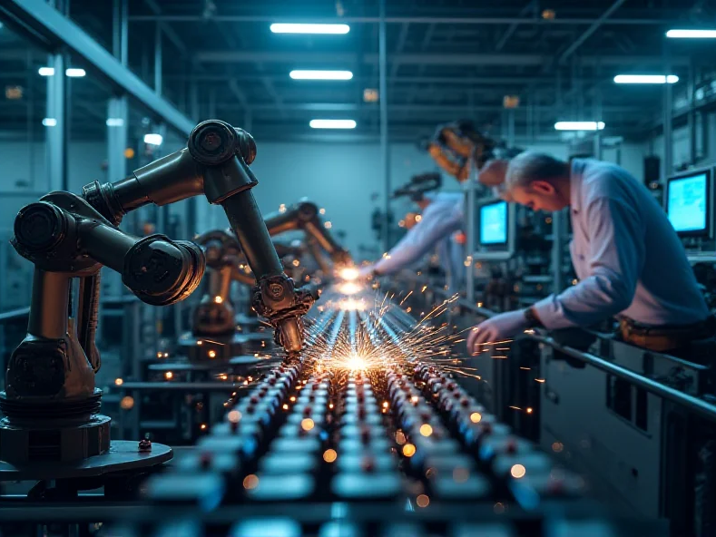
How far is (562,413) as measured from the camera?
3.20 m

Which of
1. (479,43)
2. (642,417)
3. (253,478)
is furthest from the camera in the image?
(479,43)

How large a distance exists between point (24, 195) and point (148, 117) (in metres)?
2.60

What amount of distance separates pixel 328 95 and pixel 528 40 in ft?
12.0

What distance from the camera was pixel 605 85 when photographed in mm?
11622

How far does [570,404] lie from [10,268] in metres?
4.45

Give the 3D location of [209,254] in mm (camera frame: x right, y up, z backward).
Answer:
(-634, 60, -2870)

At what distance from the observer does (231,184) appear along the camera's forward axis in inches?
45.7

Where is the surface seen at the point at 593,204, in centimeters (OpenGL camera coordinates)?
(90, 25, -259)

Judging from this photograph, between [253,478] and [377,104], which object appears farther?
[377,104]

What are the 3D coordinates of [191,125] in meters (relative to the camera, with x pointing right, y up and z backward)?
(-2.15, 1.85, -8.73)

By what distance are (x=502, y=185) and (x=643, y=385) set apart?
12.1ft

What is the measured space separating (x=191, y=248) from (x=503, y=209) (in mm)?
4794

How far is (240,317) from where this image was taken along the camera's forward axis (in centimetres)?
439

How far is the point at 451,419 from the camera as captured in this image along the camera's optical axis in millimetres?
947

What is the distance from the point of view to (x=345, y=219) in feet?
45.2

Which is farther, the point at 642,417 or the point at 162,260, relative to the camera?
the point at 642,417

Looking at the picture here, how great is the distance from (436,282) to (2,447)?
7.53 metres

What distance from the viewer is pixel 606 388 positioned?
2587 millimetres

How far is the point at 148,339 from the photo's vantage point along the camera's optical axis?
6626mm

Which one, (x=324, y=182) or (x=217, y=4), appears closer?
(x=217, y=4)

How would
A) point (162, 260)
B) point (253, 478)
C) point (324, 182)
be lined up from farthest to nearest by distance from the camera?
point (324, 182) → point (162, 260) → point (253, 478)

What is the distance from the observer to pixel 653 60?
981 cm
